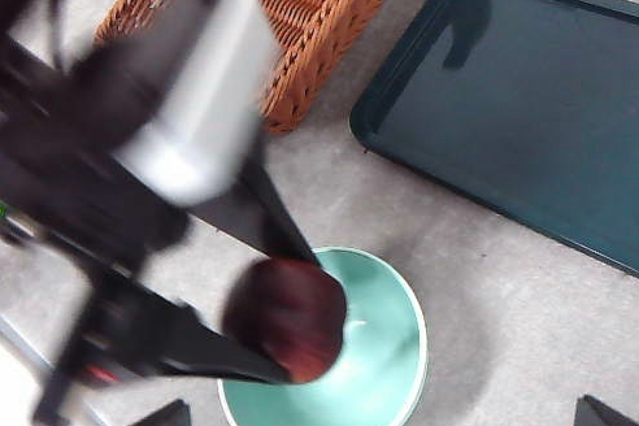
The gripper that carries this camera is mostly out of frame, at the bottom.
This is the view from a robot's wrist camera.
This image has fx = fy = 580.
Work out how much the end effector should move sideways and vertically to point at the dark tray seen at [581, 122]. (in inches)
Right by 4.8 in / up by 1.1 in
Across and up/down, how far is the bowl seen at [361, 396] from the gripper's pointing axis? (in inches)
Left by 0.5 in / down by 4.8 in
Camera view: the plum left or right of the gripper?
Left
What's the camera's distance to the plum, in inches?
Approximately 9.4 in
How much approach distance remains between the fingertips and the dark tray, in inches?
Approximately 10.7 in
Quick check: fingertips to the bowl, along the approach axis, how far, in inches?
Approximately 7.7 in
